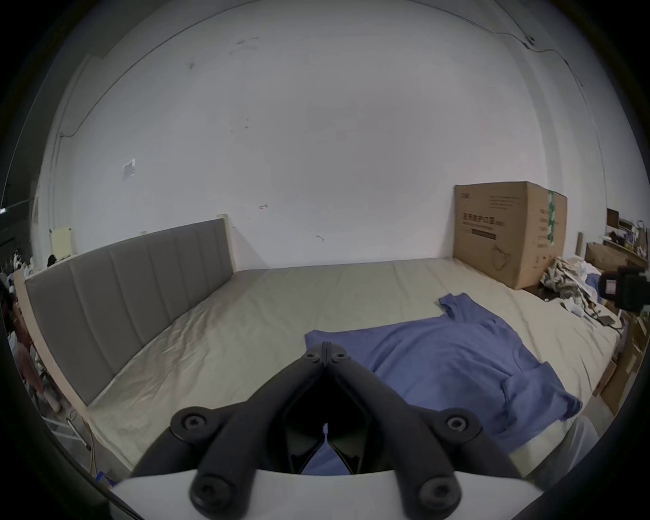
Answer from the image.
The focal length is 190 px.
[INFO] depth to point (x=435, y=182): 103 centimetres
[INFO] point (x=380, y=173) to point (x=404, y=275) dist: 61 centimetres
[INFO] point (x=435, y=182) → point (x=208, y=343) length: 141 centimetres
[INFO] depth at point (x=208, y=343): 47 centimetres
[INFO] more distant of point (x=398, y=161) / point (x=174, y=281): Point (x=398, y=161)
[INFO] Distance (point (x=398, y=161), point (x=410, y=164)): 8 centimetres
[INFO] point (x=380, y=173) or point (x=404, y=275) farther away: Point (x=380, y=173)
